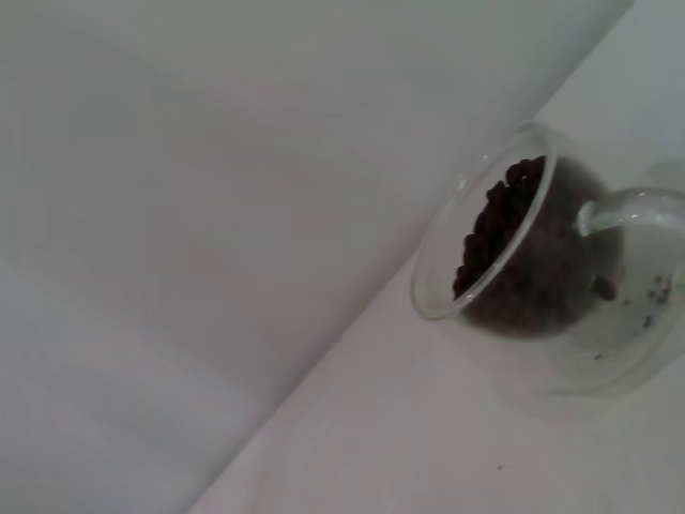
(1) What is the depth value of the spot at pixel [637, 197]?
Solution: 20.3cm
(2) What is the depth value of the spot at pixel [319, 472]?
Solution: 49.5cm
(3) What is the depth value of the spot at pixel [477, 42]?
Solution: 46.7cm
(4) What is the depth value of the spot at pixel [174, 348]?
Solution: 63.0cm
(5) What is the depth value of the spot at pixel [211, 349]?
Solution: 63.1cm
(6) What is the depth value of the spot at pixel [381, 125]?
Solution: 50.4cm
